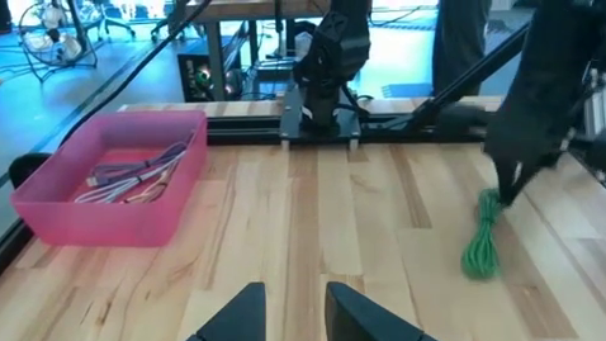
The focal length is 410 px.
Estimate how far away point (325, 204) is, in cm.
53.1
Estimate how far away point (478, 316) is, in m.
0.376
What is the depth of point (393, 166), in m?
0.592
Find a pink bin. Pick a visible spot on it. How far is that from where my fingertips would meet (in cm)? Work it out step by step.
Where the fingertips would meet: at (298, 304), depth ~ 11.0 cm
Pink bin: at (123, 137), depth ~ 68.1 cm
Forward = object depth - fingertip depth = 68.1 - 11.0 = 57.1 cm
Right of the fingertips ~ -23.7 cm
Down from the fingertips ~ -17.7 cm
Total distance = sqrt(forward**2 + right**2 + down**2) = sqrt(57.1**2 + (-23.7)**2 + (-17.7)**2) = 64.3 cm
